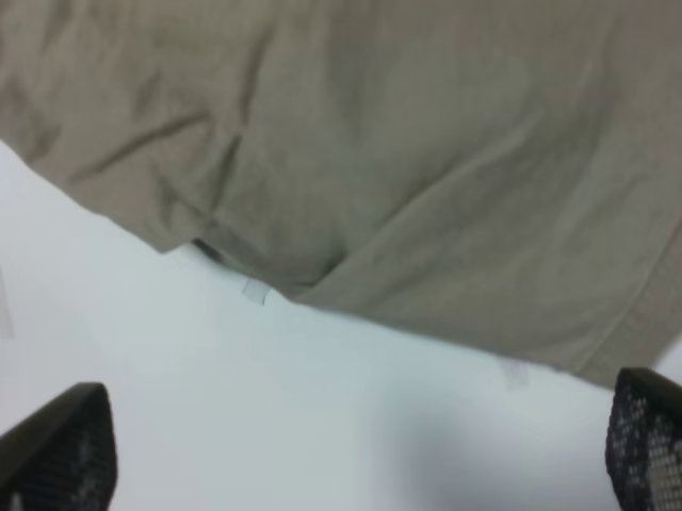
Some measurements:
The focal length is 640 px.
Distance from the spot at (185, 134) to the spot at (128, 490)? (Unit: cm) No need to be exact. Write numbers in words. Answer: Seventeen centimetres
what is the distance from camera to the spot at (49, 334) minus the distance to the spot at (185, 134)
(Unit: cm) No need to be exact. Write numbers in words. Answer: Six centimetres
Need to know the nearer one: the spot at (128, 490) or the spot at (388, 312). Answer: The spot at (388, 312)
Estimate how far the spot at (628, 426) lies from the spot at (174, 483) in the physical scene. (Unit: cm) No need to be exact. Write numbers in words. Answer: Twenty-two centimetres
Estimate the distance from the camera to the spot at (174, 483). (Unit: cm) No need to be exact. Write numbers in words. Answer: Twenty-nine centimetres
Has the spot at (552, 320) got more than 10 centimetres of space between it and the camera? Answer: Yep
